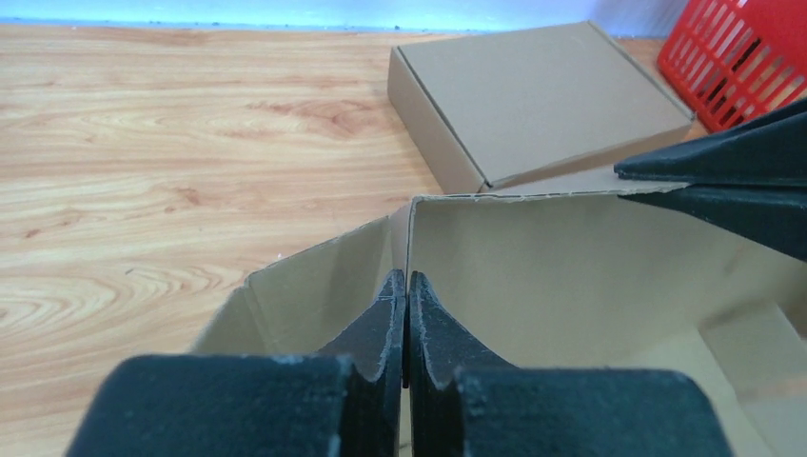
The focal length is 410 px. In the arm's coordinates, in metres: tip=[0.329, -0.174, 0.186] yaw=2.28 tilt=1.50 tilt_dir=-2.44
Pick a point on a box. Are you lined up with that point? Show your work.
Box: at (528, 105)
Where the gripper would land if lowered vertically: (406, 280)
Error right in the image ≈ 0.126 m
Error up in the image ≈ 0.251 m
Image right, in the arm's axes = (cos(yaw), sin(yaw)) = (cos(2.28), sin(2.28)) = (-0.651, 0.759)
Image up, in the arm's axes = (-sin(yaw), cos(yaw)) = (-0.759, -0.651)
Move = error right × image right + error up × image up = 0.126 × (-0.651, 0.759) + 0.251 × (-0.759, -0.651) = (-0.273, -0.068) m
Goal = tip + move = (0.329, -0.174) + (-0.273, -0.068) = (0.056, -0.242) m
Length of the move = √((-0.273)² + (-0.068)²) = 0.281 m
Lined up (within 0.02 m)? 0.281 ≥ 0.02, so no
